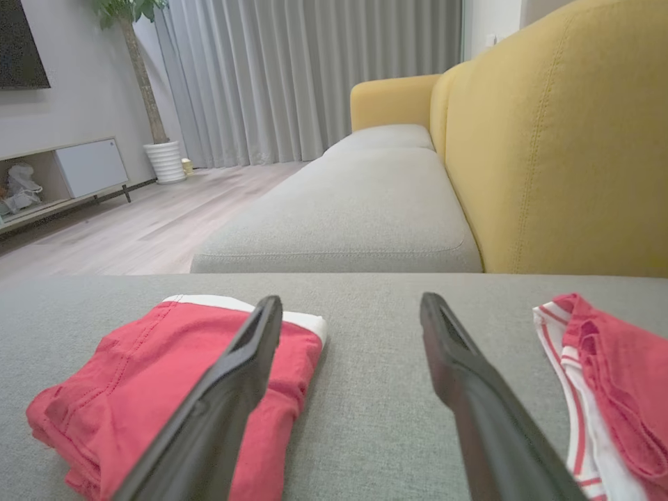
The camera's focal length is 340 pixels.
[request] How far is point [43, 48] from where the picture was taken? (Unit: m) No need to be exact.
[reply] 2.50 m
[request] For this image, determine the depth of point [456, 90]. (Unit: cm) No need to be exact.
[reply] 119 cm
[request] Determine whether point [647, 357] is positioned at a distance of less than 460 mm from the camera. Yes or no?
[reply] yes
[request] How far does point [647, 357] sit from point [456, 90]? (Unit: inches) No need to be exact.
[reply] 47 in
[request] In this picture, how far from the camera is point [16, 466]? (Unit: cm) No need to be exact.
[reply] 21 cm
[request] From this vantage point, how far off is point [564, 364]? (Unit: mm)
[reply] 217 mm
